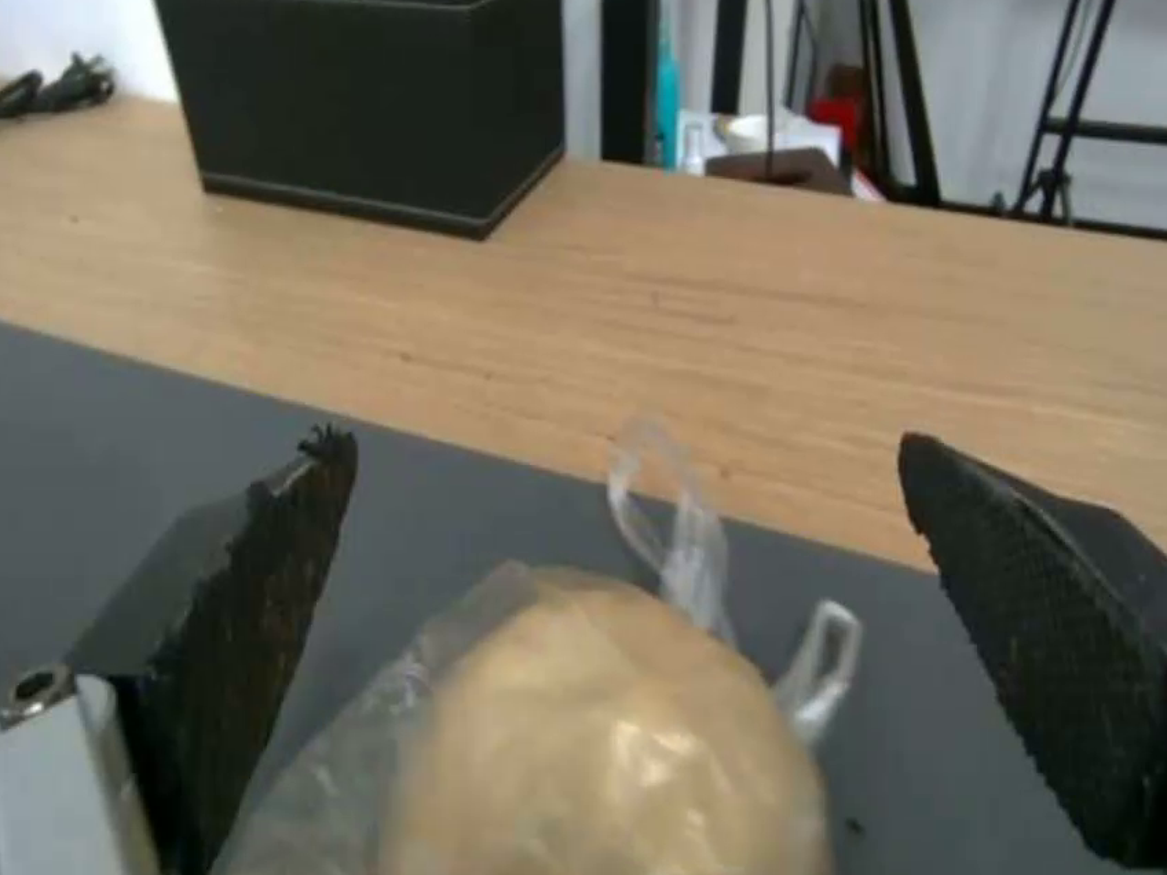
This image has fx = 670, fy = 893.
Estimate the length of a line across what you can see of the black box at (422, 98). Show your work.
Physical size ≈ 23.1 cm
Edge pixels: (180, 98), (562, 98)
Size in pixels = 562 - 180 = 382 px
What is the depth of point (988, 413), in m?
0.241
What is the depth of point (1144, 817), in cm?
7.4
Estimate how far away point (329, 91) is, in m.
0.368
